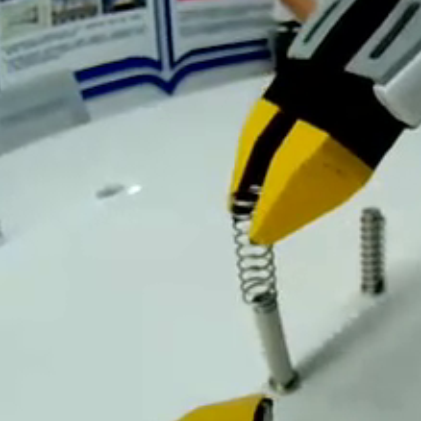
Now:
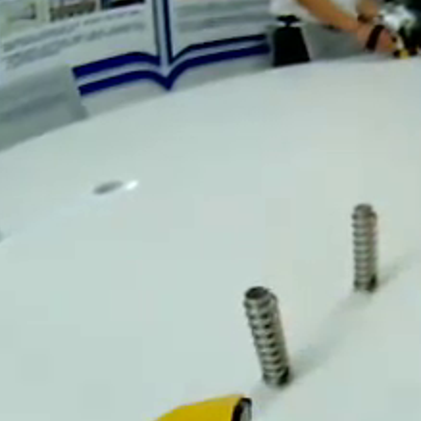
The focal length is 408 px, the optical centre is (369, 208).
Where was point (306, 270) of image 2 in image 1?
[312, 275]
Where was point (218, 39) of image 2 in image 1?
[220, 44]
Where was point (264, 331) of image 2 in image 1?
[271, 336]
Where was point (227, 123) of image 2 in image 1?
[231, 128]
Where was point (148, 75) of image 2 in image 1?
[151, 80]
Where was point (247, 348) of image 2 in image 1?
[253, 353]
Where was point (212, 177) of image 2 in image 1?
[216, 182]
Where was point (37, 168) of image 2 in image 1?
[40, 171]
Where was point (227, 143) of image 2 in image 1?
[231, 147]
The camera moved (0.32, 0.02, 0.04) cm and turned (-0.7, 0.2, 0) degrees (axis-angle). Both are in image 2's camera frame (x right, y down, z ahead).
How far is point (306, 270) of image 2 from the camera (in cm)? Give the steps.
Match in image 1: (312, 275)
Lens distortion: small
Corrected for the turn = (312, 275) rotated by (0.7, -0.2, 0) degrees = (311, 270)
Disparity in x = 311 - 306 = 5 px, too small to triangulate
Estimated depth ≈ 28.5 cm
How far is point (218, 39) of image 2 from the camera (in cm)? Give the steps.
Match in image 1: (220, 44)
Lens distortion: too large to triangulate
Estimated depth ≈ 216.9 cm
